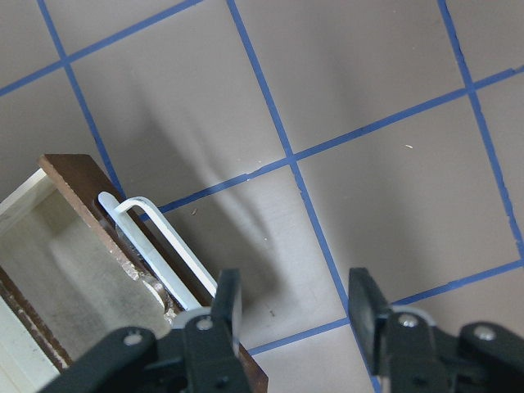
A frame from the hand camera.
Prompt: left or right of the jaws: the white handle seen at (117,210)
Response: Left

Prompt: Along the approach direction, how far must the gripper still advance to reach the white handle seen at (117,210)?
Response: 20.2 cm

